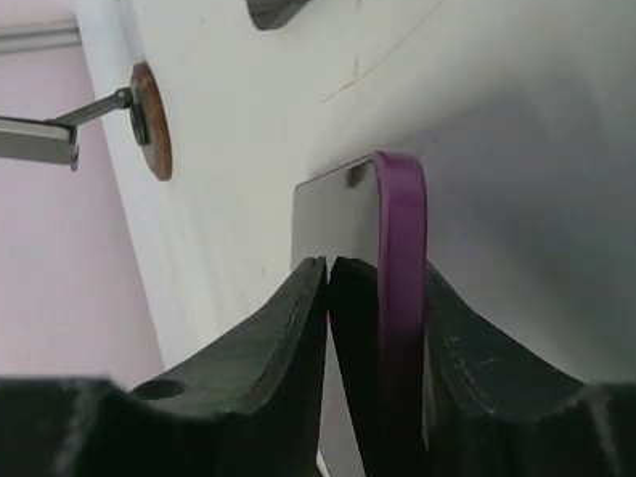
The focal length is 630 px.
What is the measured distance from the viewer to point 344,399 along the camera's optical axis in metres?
0.131

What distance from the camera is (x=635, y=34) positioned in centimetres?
9.3

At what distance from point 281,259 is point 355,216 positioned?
16.8 cm

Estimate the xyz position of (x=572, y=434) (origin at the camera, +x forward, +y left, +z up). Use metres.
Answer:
(0.039, -0.016, -0.012)

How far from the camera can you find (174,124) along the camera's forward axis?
0.437 meters

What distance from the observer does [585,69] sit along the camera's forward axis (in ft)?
0.341

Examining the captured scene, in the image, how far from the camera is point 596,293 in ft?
0.379

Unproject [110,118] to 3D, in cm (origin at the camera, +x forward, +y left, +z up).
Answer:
(75.6, 24.5, 14.3)

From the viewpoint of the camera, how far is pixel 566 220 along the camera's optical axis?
0.118 metres

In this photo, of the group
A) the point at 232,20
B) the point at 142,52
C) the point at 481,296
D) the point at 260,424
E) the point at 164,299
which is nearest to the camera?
the point at 260,424

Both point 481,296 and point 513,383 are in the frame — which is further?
point 481,296

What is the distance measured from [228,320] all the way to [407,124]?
0.292 metres

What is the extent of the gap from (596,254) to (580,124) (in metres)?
0.024

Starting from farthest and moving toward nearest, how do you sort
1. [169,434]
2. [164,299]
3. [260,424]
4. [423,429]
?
1. [164,299]
2. [423,429]
3. [260,424]
4. [169,434]

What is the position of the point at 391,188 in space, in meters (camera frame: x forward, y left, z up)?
(0.102, -0.012, 0.008)

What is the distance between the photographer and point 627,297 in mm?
109

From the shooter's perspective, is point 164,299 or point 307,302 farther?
point 164,299

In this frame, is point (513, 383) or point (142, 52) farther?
point (142, 52)

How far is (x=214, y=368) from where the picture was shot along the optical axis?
0.085 metres

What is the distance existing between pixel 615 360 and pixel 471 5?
0.077 m

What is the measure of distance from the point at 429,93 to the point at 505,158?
1.15 inches

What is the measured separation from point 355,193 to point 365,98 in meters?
0.064

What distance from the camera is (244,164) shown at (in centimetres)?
30.6
